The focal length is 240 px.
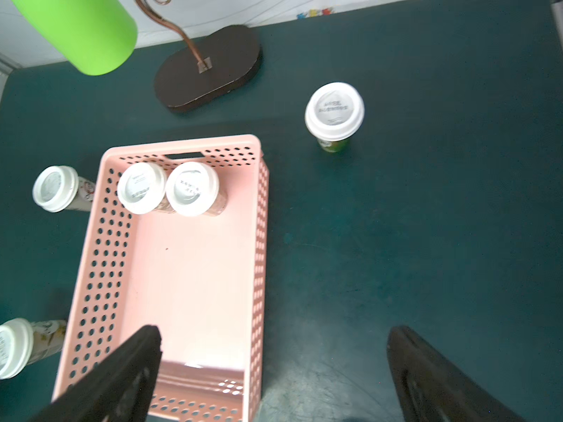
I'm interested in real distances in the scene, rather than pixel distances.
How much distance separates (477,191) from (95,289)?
538 millimetres

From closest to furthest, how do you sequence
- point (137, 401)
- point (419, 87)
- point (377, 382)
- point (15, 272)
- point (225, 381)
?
point (137, 401) < point (377, 382) < point (225, 381) < point (419, 87) < point (15, 272)

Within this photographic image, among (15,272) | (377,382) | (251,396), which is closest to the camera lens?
(251,396)

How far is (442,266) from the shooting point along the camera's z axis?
0.312 meters

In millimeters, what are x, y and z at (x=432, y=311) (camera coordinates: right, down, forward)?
(185, 115, 304)

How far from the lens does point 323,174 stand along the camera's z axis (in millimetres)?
366

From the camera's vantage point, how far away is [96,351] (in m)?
0.330

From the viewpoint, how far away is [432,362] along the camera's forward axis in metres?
0.076

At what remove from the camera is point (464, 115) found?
34.6 centimetres

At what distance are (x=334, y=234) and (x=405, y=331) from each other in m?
0.253

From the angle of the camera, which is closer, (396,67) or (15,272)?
(396,67)

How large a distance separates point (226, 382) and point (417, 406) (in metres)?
0.309

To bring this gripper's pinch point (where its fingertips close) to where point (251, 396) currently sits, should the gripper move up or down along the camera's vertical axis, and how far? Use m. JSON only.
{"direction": "down", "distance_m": 0.145}

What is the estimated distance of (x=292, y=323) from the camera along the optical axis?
329 mm

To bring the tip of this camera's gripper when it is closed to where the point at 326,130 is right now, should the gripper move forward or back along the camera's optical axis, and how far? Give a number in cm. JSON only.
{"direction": "forward", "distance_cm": 20.4}

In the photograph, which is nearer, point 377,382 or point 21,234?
point 377,382

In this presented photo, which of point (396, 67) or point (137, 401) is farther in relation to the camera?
point (396, 67)

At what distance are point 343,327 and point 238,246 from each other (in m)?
0.179

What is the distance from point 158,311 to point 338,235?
301 mm

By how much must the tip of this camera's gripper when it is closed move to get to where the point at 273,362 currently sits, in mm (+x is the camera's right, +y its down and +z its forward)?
(-7, 142, 227)

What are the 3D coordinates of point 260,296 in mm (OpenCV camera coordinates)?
(-28, 106, 316)

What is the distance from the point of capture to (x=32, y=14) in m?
0.197

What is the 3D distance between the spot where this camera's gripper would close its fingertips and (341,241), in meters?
0.260

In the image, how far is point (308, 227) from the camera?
1.159ft

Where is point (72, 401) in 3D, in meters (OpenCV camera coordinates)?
(-0.055, 0.047, 0.061)

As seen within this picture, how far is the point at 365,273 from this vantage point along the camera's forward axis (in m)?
0.326

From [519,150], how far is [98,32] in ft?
1.689
